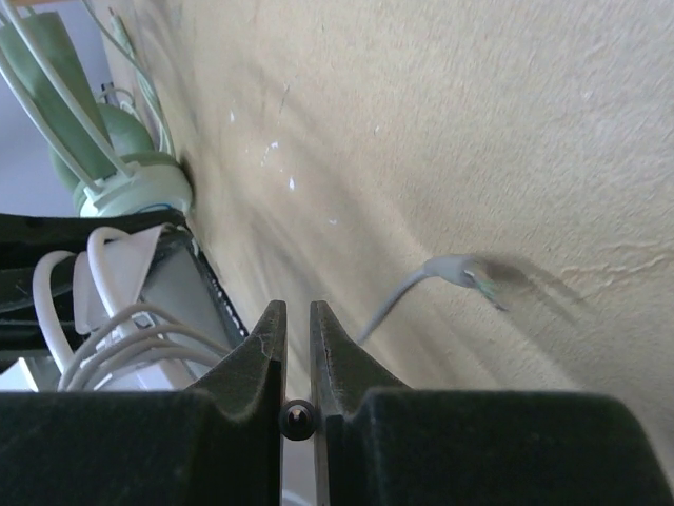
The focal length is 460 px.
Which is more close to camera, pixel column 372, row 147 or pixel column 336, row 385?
Pixel column 336, row 385.
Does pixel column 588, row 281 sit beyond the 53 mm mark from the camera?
Yes.
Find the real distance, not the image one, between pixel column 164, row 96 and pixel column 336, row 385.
Around 379 mm.
